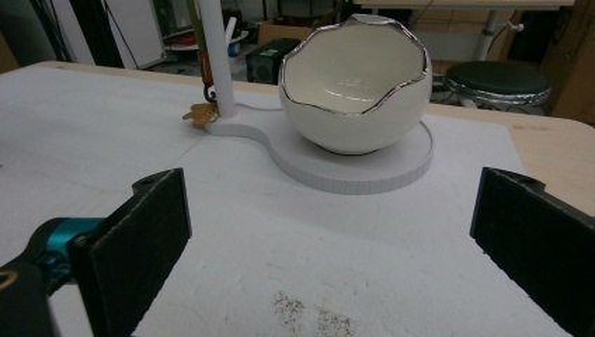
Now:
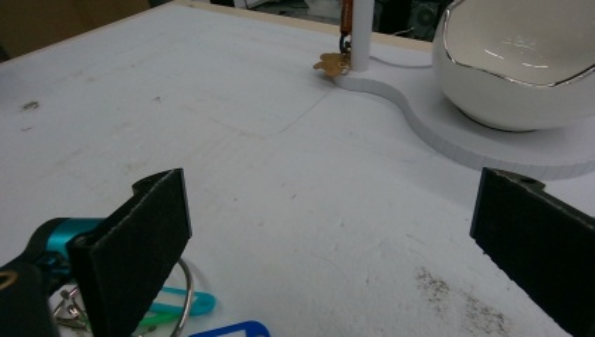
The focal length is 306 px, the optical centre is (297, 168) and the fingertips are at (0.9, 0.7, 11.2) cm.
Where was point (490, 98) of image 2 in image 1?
[325, 129]
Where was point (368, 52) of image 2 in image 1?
[233, 100]
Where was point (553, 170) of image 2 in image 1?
[387, 183]
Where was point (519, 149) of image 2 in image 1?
[361, 169]
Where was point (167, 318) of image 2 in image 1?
out of view
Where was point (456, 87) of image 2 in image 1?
[300, 122]
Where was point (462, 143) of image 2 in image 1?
[314, 171]
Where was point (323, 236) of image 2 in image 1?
[183, 282]
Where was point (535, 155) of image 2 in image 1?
[373, 172]
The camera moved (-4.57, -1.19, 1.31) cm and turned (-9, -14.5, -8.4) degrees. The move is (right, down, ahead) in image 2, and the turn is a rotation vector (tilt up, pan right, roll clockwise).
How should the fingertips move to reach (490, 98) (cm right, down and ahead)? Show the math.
In image 1: (325, 129)
Lens distortion: small
With the camera's turn undone = (325, 129) rotated by (9, 14.5, 8.4) degrees = (419, 86)
Disparity in x = 419 − 490 = -71 px
Pixels from centre = 419 − 297 = 122 px
Depth = (focal length × move right − pixels from centre × move ahead) / disparity = (306 × (-4.57) − 122 × 1.31) / (-71) = (-1398.42 − 159.82) / (-71) = -1558.24 / (-71) = 21.9 cm
Right of the camera = (x − centre x) × depth / focal length = (490 − 297) × 21.9 / 306 = 13.8 cm
Down from the camera = (y − centre y) × depth / focal length = (98 − 168) × 21.9 / 306 = -5.0 cm
Offset = (right, down, depth) − fingertips = (13.8, -5.0, 21.9) − (0.9, 0.7, 11.2) = (12.9, -5.7, 10.7) cm
Is that point where the fingertips would close? no
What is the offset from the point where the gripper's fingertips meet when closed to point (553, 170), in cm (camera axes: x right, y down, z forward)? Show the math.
In image 1: (387, 183)
Lens distortion: small
With the camera's turn undone = (387, 183) rotated by (9, 14.5, 8.4) degrees = (480, 154)
Disparity in x = 480 − 553 = -73 px
Pixels from centre = 480 − 297 = 183 px
Depth = (focal length × move right − pixels from centre × move ahead) / disparity = (306 × (-4.57) − 183 × 1.31) / (-73) = (-1398.42 − 239.73) / (-73) = -1638.15 / (-73) = 22.4 cm
Right of the camera ≈ 18.9 cm
Down from the camera ≈ 0.2 cm
Offset = (right, down, depth) − fingertips = (18.9, 0.2, 22.4) − (0.9, 0.7, 11.2) = (18.0, -0.5, 11.2) cm
Is that point where the fingertips would close? no
